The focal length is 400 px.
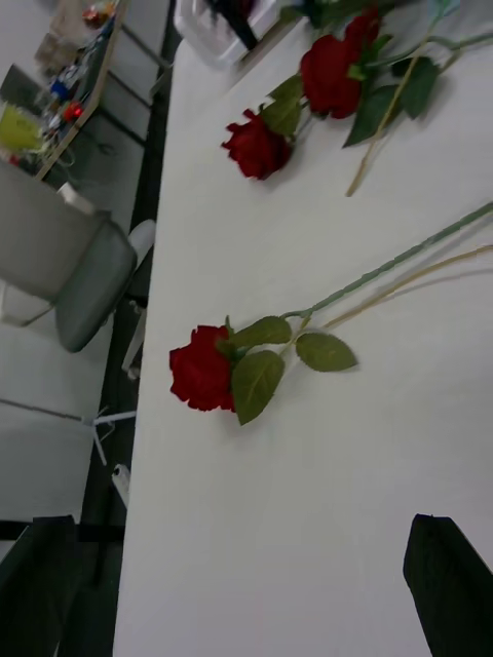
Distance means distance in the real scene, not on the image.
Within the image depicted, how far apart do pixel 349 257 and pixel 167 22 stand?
453.0 cm

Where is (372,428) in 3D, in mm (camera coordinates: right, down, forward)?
(94, 73, 294)

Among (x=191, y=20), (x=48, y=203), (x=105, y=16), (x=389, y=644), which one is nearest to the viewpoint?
(x=389, y=644)

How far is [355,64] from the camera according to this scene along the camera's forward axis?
39.3cm

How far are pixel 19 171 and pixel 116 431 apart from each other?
1.181m

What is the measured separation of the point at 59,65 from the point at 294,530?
10.037 ft

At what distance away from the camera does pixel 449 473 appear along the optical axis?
24.8 cm

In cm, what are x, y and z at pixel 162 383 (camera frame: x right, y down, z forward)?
(-10.2, 6.9, 50.6)

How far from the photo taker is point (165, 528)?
408 millimetres

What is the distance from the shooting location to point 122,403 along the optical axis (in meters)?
1.965

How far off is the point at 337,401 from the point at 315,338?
6.1 centimetres

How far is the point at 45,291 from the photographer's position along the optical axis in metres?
1.715

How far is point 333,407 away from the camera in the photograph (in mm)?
324

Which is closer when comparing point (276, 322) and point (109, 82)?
point (276, 322)

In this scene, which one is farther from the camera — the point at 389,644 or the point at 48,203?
the point at 48,203

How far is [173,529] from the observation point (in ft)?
1.314

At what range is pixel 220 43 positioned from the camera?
0.693m

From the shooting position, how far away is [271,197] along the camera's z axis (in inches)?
19.14

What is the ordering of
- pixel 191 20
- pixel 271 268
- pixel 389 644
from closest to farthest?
pixel 389 644 < pixel 271 268 < pixel 191 20

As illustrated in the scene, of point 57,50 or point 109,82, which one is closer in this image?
point 57,50

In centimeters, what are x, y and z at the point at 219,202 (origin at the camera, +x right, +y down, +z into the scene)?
(-3.6, -18.0, 57.4)

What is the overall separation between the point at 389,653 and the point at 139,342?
5.889 ft

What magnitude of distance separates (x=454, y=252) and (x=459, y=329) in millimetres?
63
